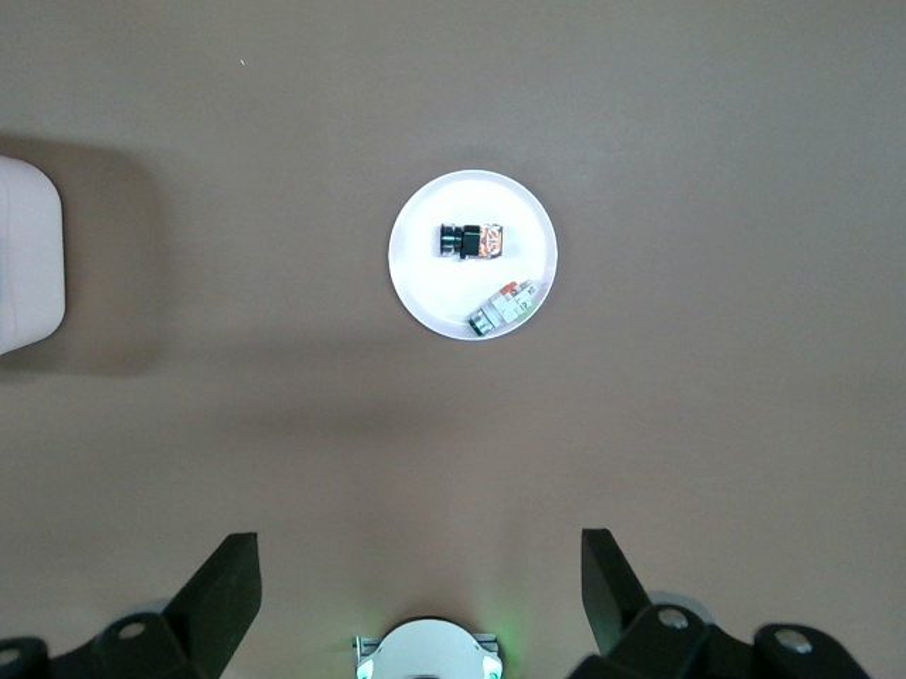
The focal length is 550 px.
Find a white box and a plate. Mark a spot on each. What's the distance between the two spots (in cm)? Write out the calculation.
White box: pixel (33, 289), depth ≈ 54.9 cm
Plate: pixel (442, 290), depth ≈ 61.9 cm
Gap in the image plane ≈ 41.2 cm
Depth gap = 61.9 − 54.9 = 7.0 cm
Distance = √(gap in the image plane² + depth gap²) = √(41.2² + 7.0²) = 41.8 cm
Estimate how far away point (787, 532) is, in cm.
68.3
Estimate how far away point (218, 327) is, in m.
0.625
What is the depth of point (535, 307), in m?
0.602
